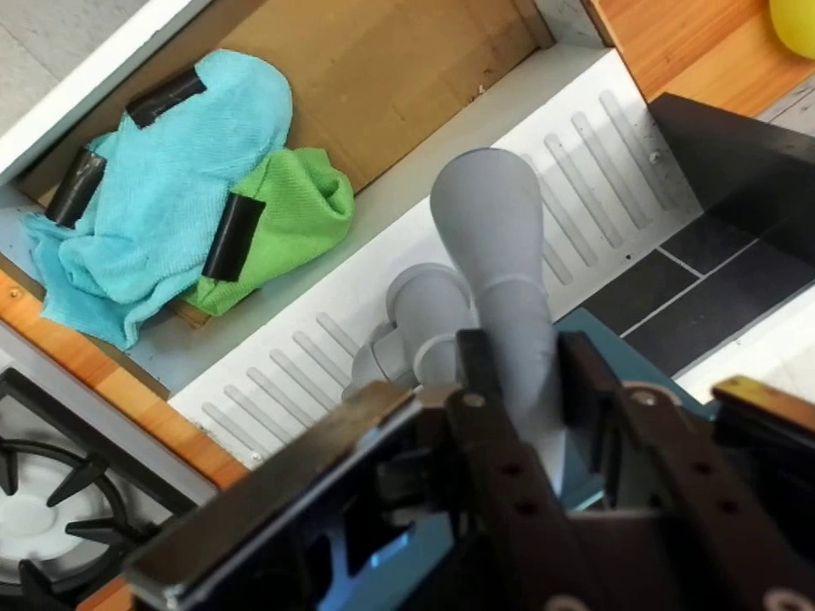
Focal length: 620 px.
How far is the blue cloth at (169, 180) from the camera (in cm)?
35.7
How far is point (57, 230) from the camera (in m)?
0.372
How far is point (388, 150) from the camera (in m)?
0.439
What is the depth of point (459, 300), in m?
0.350
